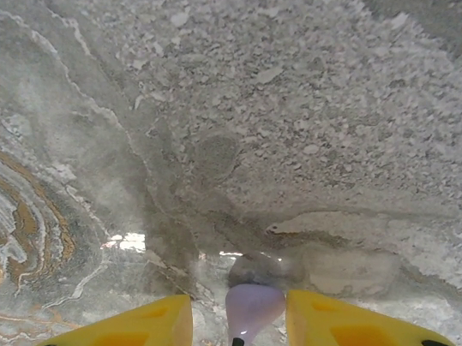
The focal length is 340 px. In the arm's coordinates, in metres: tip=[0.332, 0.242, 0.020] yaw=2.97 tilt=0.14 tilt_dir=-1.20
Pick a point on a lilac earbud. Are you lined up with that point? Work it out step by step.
Lilac earbud: pixel (249, 311)
Spot straight below the gripper: (238, 307)
Offset right in the picture ~ 0.003 m
Offset up in the picture ~ 0.001 m
Picture right, in the arm's axes = (cos(yaw), sin(yaw)) = (cos(2.97), sin(2.97)) = (-0.985, 0.171)
Picture up, in the arm's axes = (-sin(yaw), cos(yaw)) = (-0.171, -0.985)
Move = offset right * picture right + offset up * picture up = 0.003 * (-0.985, 0.171) + 0.001 * (-0.171, -0.985) = (-0.003, 0.000) m
Goal = tip + move = (0.332, 0.242) + (-0.003, 0.000) = (0.329, 0.242) m
Distance to move = sqrt((-0.003)**2 + 0.000**2) = 0.003 m
Lined up (within 0.02 m)? 0.003 < 0.02, so yes
